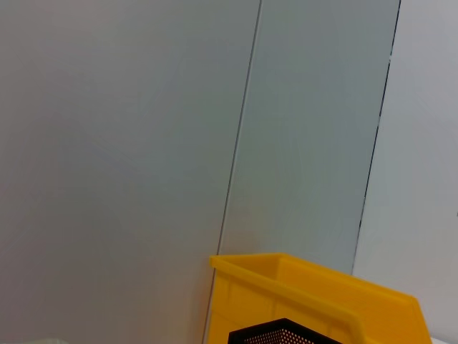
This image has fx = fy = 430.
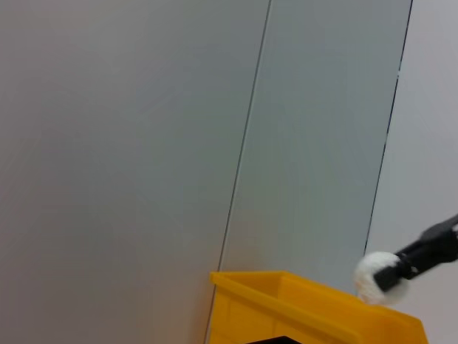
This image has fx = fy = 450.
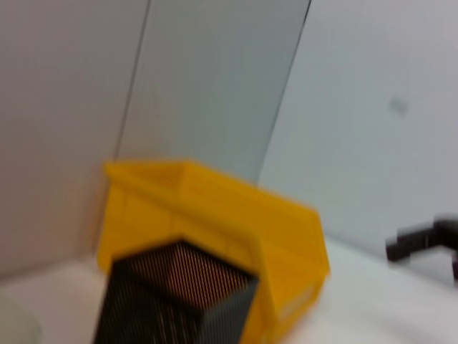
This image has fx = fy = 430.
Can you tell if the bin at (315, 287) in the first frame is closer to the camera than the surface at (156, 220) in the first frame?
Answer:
No.
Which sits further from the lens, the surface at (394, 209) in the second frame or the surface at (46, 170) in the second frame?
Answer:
The more distant is the surface at (394, 209) in the second frame.
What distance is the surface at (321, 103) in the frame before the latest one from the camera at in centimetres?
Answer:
Roughly 66.6cm from the viewpoint.
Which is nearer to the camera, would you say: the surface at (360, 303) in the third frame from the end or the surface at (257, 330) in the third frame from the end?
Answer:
The surface at (257, 330) in the third frame from the end is the nearer one.
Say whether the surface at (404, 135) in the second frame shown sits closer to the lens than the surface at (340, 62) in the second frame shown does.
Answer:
No.
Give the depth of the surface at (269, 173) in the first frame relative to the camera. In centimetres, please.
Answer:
The surface at (269, 173) in the first frame sits about 58.9cm away.
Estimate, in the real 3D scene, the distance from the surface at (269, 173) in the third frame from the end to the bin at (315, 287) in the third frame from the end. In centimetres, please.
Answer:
My estimate is 15.7cm.
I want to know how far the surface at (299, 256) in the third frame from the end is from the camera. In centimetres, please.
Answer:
It's roughly 67.7cm from the lens.
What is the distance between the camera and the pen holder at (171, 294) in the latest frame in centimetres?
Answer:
The depth is 25.5cm.
